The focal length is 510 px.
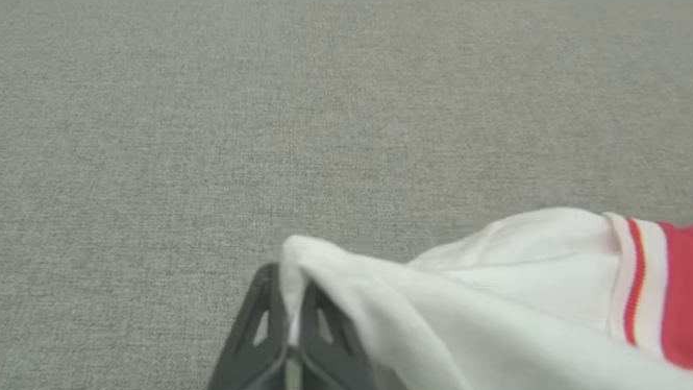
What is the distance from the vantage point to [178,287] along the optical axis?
177 mm

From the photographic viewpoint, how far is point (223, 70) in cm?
27.3

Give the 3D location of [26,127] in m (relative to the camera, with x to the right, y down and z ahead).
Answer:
(-0.153, -0.034, 0.229)

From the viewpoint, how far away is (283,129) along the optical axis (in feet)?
0.789

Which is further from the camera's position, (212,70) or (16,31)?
(16,31)

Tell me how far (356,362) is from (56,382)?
0.406ft

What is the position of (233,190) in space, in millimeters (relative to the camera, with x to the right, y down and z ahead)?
(-47, -2, 212)

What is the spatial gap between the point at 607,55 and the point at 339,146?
0.181 meters

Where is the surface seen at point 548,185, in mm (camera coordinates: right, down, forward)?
(85, -4, 232)

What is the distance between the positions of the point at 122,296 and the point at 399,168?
0.128 m

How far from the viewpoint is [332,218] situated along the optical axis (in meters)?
0.206

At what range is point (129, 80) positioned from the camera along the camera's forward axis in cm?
26.0

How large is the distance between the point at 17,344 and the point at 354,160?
15.3cm

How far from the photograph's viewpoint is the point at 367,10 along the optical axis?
34.1 centimetres

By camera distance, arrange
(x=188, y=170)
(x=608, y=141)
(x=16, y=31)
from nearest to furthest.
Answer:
(x=188, y=170), (x=608, y=141), (x=16, y=31)

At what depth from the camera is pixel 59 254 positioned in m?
0.181

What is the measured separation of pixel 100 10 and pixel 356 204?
23.0 centimetres

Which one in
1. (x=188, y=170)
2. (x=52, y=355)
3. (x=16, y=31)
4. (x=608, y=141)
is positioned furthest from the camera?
(x=16, y=31)

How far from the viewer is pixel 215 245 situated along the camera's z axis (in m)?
0.191

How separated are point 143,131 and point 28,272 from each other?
0.086 meters

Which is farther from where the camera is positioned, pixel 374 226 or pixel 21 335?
pixel 374 226

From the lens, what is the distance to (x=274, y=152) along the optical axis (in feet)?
0.753

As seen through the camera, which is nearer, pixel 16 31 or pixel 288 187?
pixel 288 187
